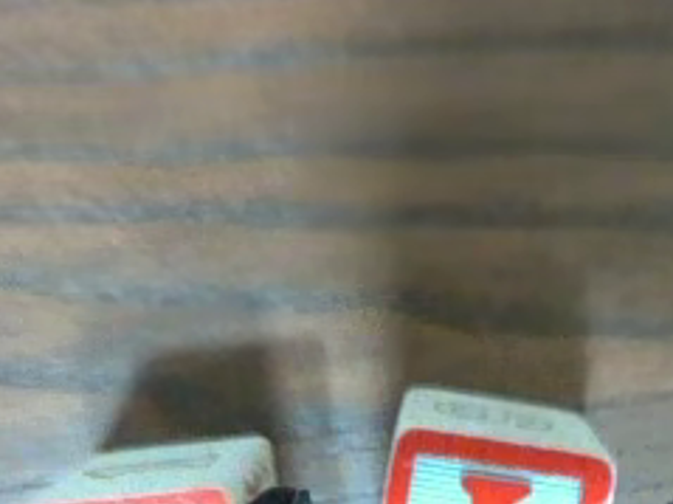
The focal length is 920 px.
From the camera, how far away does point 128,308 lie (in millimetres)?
156

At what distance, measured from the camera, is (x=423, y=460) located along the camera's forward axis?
0.397 ft

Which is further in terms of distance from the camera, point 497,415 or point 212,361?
point 212,361

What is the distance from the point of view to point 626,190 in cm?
14.6

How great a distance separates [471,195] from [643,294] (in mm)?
33

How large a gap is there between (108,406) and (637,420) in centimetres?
8.7

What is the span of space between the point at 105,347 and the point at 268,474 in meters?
0.034

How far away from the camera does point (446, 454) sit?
12.1cm

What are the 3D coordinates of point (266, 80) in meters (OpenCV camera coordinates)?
(-0.011, -0.028, 0.153)

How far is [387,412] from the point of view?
152 millimetres

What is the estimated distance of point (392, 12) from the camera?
0.493ft

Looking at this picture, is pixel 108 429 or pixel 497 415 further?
pixel 108 429

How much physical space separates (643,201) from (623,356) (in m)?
0.026

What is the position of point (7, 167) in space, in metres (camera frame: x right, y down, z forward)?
(-0.053, -0.014, 0.158)

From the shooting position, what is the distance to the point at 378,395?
0.152 meters

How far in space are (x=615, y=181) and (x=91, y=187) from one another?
0.282 ft

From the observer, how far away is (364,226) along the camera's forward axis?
15.2 cm

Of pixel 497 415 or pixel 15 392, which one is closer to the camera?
pixel 497 415

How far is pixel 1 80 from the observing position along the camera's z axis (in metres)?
0.158

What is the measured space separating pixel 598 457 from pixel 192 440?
0.068m

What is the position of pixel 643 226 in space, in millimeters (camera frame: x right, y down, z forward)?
(51, -4, 146)
